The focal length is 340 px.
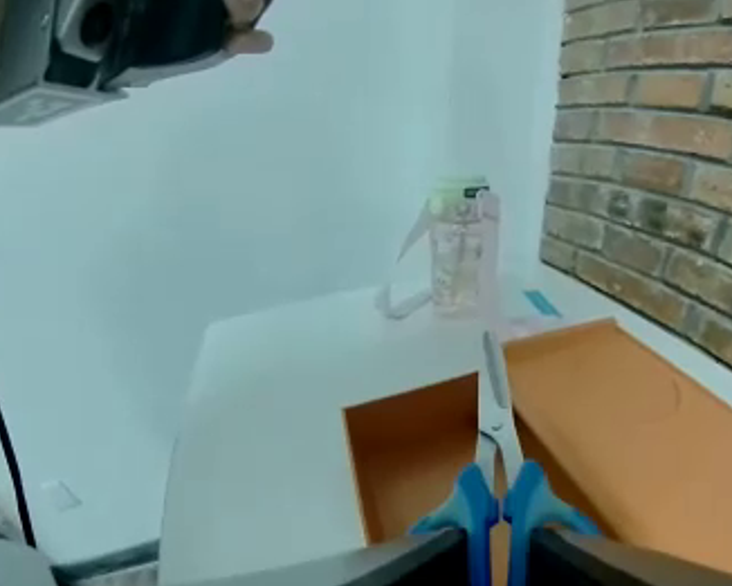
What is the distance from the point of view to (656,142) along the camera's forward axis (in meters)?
0.338

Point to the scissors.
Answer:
(495, 470)

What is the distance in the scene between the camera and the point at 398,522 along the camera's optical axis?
200 millimetres

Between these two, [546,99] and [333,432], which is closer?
[333,432]

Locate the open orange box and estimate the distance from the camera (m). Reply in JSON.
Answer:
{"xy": [394, 447], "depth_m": 0.256}

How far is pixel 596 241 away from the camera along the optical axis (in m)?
0.477

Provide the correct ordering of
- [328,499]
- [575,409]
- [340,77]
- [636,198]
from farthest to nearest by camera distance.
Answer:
[340,77], [636,198], [328,499], [575,409]

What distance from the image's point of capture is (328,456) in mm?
274

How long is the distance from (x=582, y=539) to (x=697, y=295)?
433mm

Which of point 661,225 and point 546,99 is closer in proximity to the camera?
point 661,225

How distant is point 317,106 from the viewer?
52.0 cm

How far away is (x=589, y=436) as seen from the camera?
0.157 m

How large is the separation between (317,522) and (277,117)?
0.518 meters

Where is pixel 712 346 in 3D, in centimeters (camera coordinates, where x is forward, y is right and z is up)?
(27.0, 42.3, -4.8)

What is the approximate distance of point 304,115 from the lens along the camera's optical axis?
0.522m

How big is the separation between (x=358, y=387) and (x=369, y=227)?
307 millimetres

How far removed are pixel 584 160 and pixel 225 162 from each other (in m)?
0.555

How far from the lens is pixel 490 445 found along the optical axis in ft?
0.364

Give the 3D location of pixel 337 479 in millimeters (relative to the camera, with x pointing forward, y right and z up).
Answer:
(251, -30, -142)
